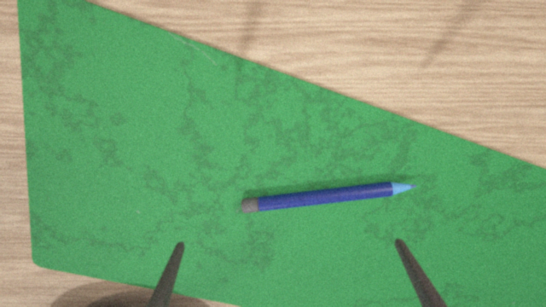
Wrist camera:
Ignoring left-right and up-down, how far ahead of the fingers along the gripper's axis is the pen at [322, 196] in inches? Leave out the unit.
2.7
What's the fingertip-to-target distance if the target is point [440, 90] in inches? Leave out the unit.
5.2
How much more forward travel do the fingers need to be level with point [335, 11] in inches? Leave out the unit.
3.0
Could you work out how far sideways the hand must move to line up with the pen at [322, 196] in inches? Leave out the unit. Positive means right.
1.1
Report the distance point [493, 16] lies ahead of the fingertips along the gripper's heading. Report lengths in inches. Leave out the unit.
3.0
